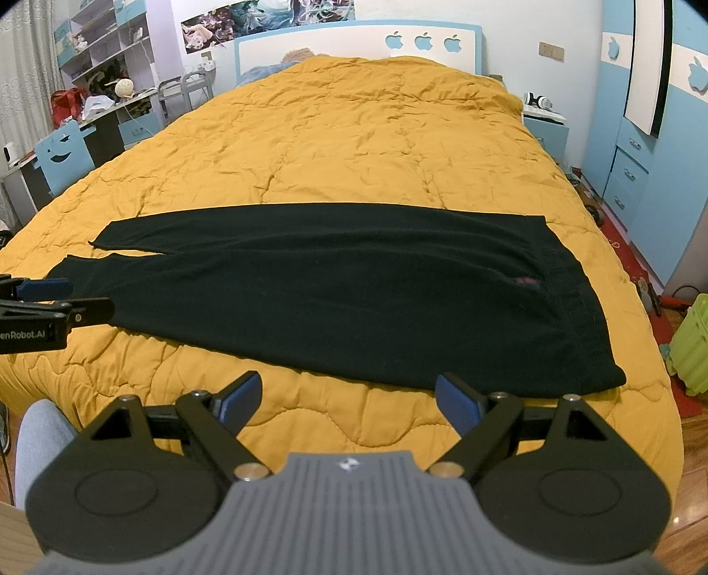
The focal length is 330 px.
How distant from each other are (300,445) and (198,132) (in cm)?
127.0

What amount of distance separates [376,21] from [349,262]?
6.390 feet

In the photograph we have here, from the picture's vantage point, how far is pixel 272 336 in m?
0.330

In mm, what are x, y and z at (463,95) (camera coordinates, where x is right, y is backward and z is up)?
(487, -1166, 864)

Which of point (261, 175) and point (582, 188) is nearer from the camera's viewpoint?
point (261, 175)

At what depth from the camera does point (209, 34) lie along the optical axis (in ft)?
5.412

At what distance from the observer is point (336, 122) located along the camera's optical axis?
3.353ft

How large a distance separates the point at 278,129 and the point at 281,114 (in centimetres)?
20.3

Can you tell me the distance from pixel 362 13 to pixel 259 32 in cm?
70.6

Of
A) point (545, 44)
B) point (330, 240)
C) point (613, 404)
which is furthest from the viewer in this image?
point (545, 44)

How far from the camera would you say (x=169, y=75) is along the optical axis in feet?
5.865

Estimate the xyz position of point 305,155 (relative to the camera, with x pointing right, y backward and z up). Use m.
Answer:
(-0.118, -0.804, 0.371)

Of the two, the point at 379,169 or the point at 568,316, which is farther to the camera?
the point at 379,169

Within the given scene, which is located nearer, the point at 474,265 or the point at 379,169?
the point at 474,265

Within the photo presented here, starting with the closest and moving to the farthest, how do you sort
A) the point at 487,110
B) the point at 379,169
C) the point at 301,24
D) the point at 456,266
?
the point at 456,266
the point at 379,169
the point at 487,110
the point at 301,24

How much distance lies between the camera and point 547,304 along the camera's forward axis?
344 millimetres

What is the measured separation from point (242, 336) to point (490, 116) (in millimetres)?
1218

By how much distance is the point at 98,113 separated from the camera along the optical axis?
1.700 m

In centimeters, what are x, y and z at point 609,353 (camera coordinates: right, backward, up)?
(28.7, -28.0, -6.2)

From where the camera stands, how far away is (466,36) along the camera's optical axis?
4.580 ft

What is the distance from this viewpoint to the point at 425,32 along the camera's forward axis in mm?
1447

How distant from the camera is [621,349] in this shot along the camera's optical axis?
29.2 cm

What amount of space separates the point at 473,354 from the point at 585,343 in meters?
0.139
